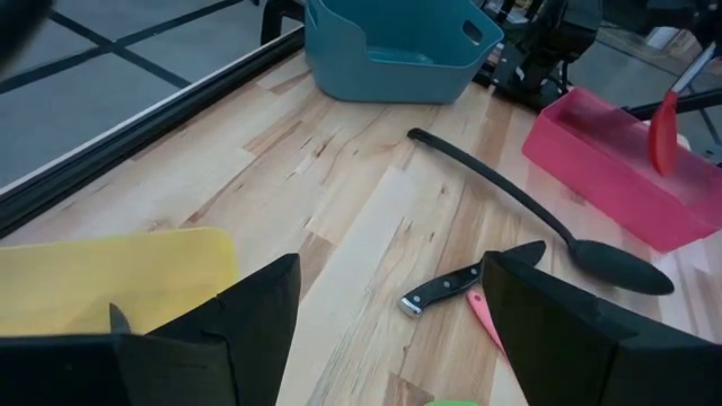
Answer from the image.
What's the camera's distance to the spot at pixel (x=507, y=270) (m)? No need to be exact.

0.09

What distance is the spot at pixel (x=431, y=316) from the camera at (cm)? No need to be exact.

34

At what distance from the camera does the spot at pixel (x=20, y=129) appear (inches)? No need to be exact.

54

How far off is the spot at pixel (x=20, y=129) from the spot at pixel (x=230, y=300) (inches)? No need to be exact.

73

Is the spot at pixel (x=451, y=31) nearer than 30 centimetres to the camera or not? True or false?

False.

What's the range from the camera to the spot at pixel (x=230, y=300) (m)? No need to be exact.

0.07

